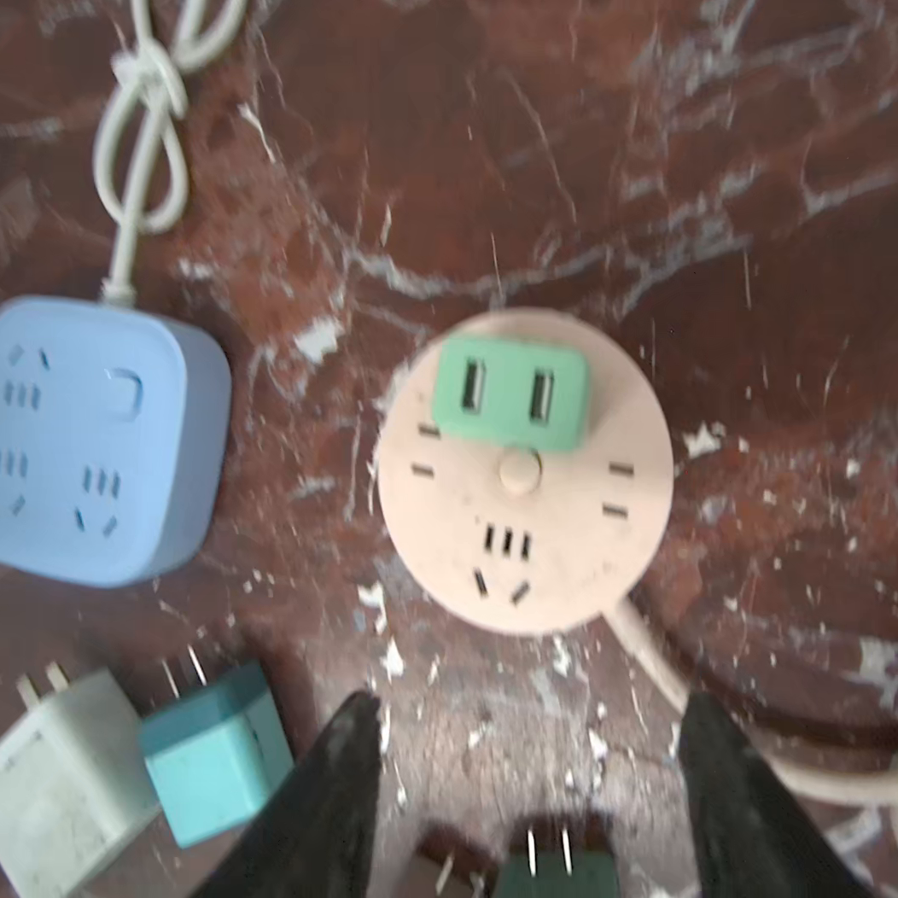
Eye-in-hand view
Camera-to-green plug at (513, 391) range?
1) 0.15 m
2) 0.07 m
1
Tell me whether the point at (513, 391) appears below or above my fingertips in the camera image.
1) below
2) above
2
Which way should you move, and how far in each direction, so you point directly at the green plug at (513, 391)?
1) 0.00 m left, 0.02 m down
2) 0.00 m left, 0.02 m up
2
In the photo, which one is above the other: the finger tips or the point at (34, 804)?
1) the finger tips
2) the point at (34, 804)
1
